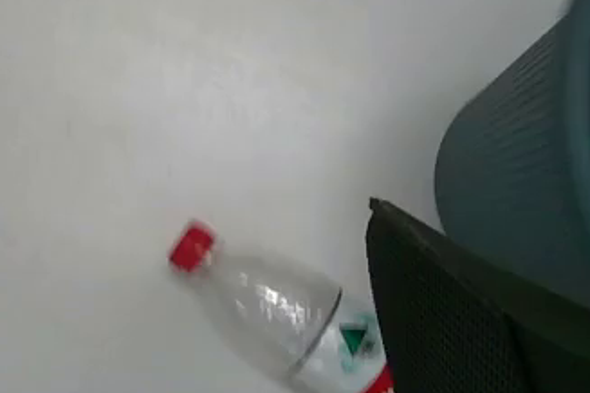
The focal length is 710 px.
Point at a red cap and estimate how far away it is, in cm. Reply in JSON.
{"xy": [197, 242], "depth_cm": 45.4}
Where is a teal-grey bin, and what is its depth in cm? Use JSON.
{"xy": [522, 197], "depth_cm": 31.7}
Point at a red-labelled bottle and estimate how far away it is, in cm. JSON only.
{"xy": [289, 318], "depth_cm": 42.7}
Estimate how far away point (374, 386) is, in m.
0.41
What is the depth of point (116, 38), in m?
0.52
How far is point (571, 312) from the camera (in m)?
0.09
